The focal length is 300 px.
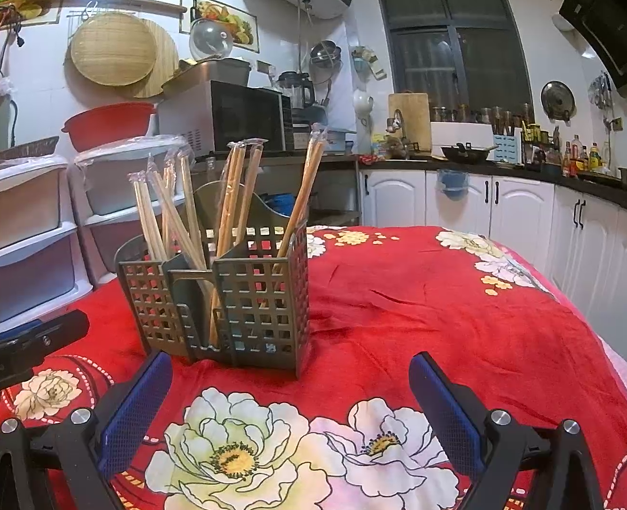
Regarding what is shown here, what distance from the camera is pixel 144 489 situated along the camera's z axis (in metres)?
0.116

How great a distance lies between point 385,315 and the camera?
296 millimetres

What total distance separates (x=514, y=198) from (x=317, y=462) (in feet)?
5.713

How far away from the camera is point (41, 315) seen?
1.460 ft

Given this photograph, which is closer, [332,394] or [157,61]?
[332,394]

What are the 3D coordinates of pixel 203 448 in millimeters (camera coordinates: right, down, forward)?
(-72, 129, 156)

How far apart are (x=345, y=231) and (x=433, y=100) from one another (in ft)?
6.824

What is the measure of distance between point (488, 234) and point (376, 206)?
2.384 feet

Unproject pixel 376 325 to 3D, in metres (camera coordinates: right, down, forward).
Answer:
(0.063, 0.069, 0.282)

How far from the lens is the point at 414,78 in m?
2.071

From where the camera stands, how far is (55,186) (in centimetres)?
49.4

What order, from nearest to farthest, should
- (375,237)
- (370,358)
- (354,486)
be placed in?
(354,486) → (370,358) → (375,237)

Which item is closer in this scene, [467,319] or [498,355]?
[498,355]

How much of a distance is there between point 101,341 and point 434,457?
366 mm

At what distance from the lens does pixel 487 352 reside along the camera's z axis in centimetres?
22.6

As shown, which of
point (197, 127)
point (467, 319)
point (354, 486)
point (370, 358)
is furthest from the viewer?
point (197, 127)

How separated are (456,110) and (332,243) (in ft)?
6.706

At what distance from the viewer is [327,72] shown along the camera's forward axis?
6.137ft

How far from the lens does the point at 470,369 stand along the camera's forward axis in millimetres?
212

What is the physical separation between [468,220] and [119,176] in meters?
1.695

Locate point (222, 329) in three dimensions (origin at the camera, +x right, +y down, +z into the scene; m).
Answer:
(-0.078, 0.064, 0.240)

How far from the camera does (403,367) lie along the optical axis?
0.227 meters
